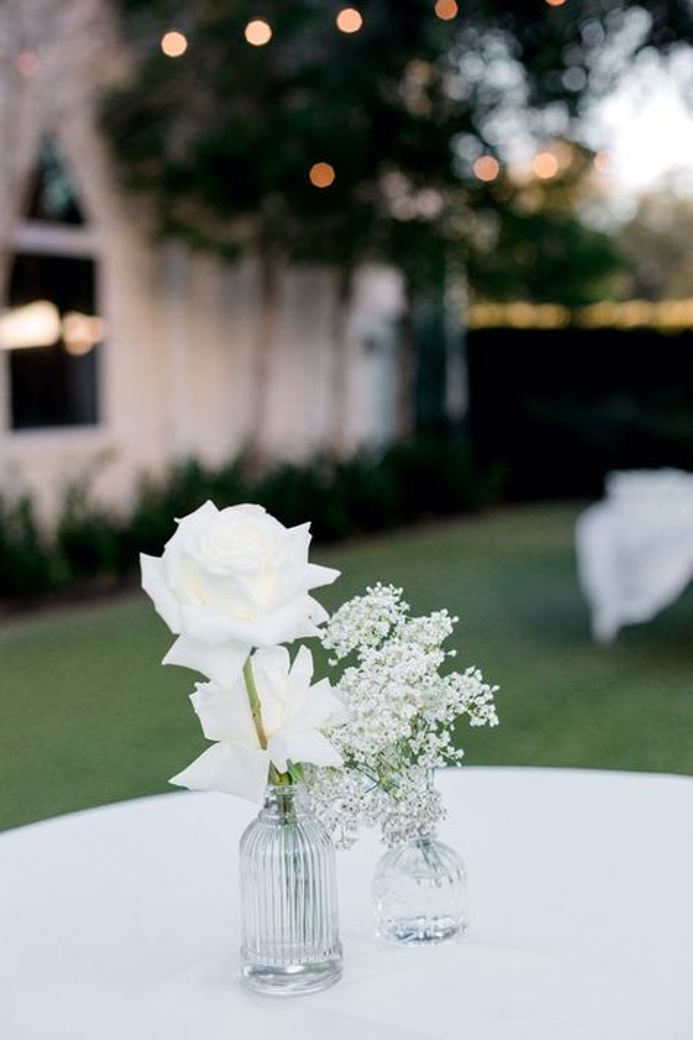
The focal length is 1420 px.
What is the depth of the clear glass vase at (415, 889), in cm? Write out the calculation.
Opposite edges: (420, 837), (420, 943)
True span: about 10.4 cm
Apparent span = 943 - 837 = 106 px
Distance = focal length * true span / apparent span = 1420 * 10.4 / 106 = 139.3 cm
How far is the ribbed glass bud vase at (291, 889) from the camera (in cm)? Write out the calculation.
Opposite edges: (288, 783), (293, 994)
True span: about 19.3 cm
Apparent span = sqrt((293 - 288)^2 + (994 - 783)^2) = 211 px
Distance = focal length * true span / apparent span = 1420 * 19.3 / 211 = 129.9 cm
